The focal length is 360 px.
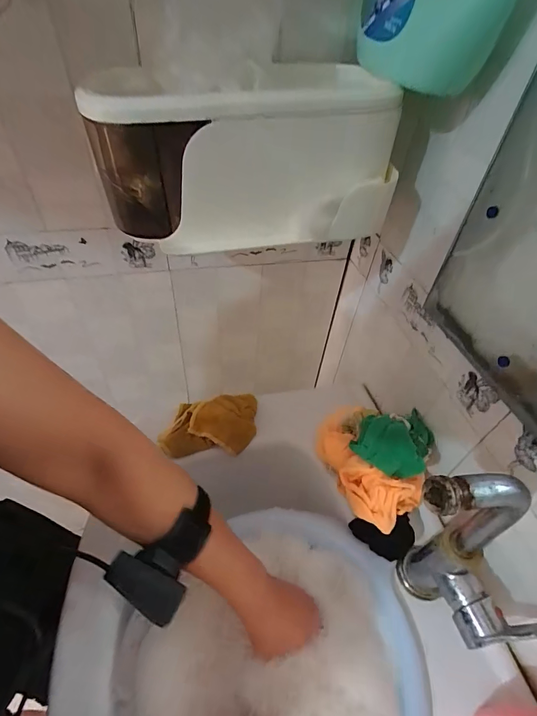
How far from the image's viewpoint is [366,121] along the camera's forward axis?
33.0cm

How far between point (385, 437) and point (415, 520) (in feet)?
0.44

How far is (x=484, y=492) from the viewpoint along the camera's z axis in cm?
24.7

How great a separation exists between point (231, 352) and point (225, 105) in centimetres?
45.1

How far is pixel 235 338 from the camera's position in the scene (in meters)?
0.69

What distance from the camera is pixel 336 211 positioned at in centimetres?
36.1

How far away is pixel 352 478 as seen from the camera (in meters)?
0.46

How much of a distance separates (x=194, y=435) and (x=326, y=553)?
0.23 meters

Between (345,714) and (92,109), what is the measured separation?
1.881 feet

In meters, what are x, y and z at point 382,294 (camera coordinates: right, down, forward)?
(0.173, -0.097, 0.549)

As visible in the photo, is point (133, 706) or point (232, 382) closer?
point (133, 706)

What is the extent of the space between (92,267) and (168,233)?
0.21 metres

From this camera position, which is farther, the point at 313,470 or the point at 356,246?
the point at 356,246

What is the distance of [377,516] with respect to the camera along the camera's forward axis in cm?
41.5

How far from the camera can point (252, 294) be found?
24.53 inches

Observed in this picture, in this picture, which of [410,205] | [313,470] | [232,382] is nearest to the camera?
[410,205]

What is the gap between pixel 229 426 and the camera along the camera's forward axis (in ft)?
1.70

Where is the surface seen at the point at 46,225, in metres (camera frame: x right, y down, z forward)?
(-0.285, -0.171, 0.464)

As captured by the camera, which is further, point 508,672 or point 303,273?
point 303,273

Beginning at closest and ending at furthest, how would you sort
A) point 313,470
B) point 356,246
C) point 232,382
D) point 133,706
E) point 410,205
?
point 133,706 → point 410,205 → point 313,470 → point 356,246 → point 232,382

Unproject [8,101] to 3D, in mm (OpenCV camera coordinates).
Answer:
(-274, -270, 380)

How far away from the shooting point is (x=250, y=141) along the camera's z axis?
336mm

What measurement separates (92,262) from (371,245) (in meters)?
0.41
